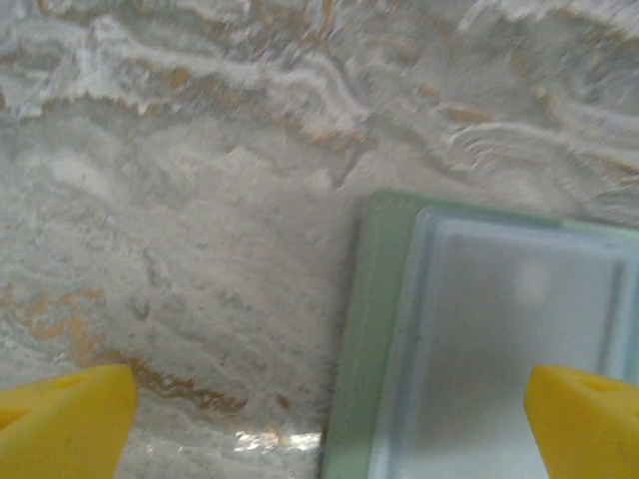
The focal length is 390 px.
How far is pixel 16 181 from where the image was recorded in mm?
101

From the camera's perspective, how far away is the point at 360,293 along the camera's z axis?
0.11 meters

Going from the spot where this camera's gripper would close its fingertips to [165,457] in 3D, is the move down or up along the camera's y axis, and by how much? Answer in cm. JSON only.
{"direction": "down", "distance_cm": 2.5}

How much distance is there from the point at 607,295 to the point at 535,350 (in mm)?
28

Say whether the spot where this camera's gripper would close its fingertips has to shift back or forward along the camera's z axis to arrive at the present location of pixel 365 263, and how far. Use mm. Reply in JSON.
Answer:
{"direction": "forward", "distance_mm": 18}

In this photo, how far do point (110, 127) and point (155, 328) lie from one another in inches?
2.18

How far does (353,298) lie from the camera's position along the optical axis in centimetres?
11.1

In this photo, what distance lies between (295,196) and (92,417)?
0.226 ft

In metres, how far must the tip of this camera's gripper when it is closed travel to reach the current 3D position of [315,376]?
0.02

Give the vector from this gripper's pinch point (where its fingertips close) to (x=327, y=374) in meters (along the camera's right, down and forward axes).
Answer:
(0.000, 0.003, 0.018)

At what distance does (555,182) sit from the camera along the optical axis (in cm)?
11.6

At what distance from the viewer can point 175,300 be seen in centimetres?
10.6

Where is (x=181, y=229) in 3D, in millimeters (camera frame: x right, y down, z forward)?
(-39, -3, 106)

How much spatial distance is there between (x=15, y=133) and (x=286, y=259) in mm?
78

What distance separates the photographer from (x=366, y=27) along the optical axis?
109mm

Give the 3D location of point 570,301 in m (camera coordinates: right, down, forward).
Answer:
(0.074, 0.018, 0.116)

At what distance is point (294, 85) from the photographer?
108mm

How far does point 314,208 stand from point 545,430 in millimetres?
76

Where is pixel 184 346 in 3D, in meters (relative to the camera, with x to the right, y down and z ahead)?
(-0.038, 0.029, 0.107)

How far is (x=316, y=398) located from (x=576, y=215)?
0.310 feet

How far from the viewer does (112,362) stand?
105 mm

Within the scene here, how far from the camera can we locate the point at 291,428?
110 mm
